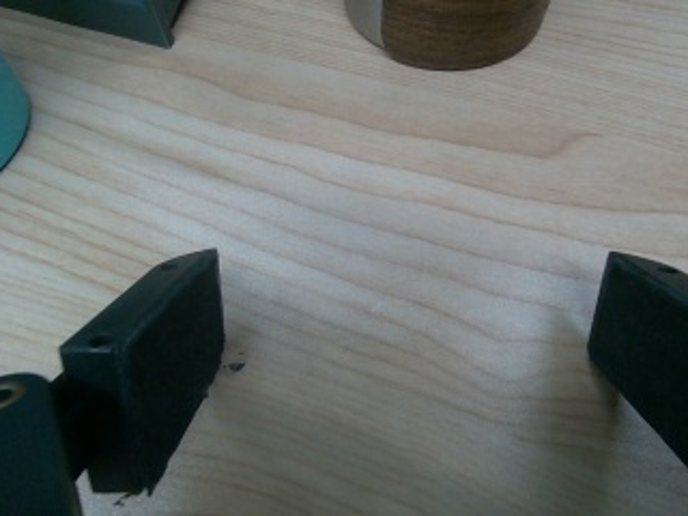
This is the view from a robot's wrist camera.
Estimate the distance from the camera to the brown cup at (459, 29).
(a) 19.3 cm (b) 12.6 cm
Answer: b
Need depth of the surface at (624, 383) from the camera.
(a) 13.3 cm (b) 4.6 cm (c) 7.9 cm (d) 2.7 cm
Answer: c
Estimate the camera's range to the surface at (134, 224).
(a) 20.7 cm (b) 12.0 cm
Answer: b
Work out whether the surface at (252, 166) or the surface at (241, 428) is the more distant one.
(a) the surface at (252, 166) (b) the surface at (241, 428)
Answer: a
